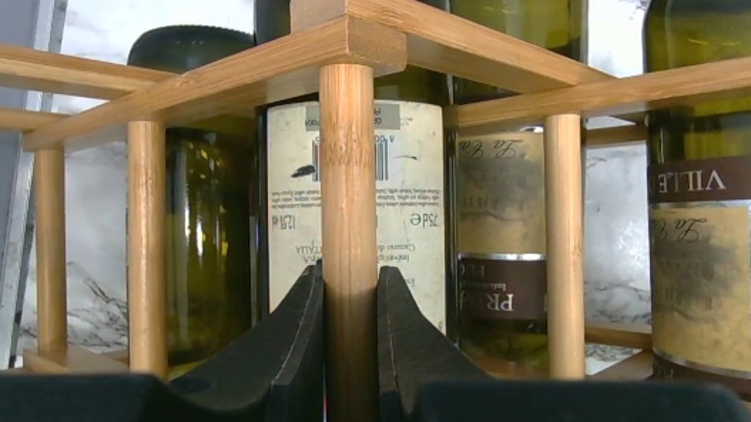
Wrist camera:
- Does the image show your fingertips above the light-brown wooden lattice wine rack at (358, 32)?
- No.
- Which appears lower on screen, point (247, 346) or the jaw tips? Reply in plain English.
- Point (247, 346) is lower in the shot.
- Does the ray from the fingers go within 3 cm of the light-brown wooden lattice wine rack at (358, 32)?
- No.
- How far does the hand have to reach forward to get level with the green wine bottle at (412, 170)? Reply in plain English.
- That'd be 4.2 cm.
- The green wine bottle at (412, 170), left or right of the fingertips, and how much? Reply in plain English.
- Roughly 1.7 cm right for the green wine bottle at (412, 170).
